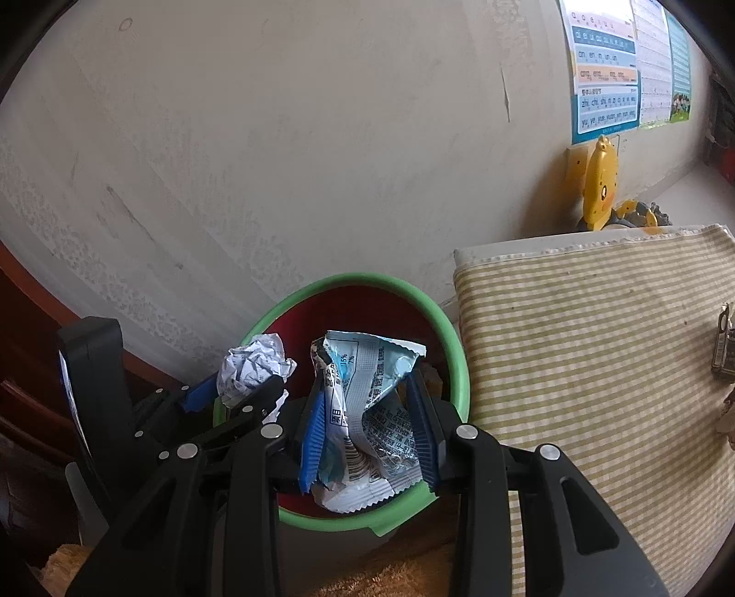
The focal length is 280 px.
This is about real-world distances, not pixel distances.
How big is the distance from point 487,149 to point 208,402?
0.523 metres

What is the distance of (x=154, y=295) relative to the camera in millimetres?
397

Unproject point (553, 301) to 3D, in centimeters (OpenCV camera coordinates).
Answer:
(17.5, -0.8, 22.5)

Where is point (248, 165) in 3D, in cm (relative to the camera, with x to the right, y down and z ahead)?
(-15.6, -18.9, 31.3)

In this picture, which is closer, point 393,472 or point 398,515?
point 393,472

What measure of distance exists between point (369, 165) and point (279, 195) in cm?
13.6

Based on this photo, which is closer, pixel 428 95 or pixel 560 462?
pixel 560 462

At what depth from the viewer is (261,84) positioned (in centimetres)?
23.7

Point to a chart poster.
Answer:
(607,64)

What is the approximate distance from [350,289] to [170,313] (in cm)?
38.4

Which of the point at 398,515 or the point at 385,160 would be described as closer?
the point at 398,515

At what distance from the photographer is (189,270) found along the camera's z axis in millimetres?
394

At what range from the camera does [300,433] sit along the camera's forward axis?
77 mm

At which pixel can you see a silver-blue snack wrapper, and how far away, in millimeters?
(363, 413), 109 millimeters

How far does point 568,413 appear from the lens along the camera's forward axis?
171 mm

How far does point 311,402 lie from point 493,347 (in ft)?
0.598

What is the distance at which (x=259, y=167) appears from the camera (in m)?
0.321

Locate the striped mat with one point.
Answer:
(597, 345)

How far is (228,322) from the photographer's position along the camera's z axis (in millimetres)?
506

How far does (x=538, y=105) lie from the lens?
340 millimetres

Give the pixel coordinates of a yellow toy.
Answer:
(600, 184)
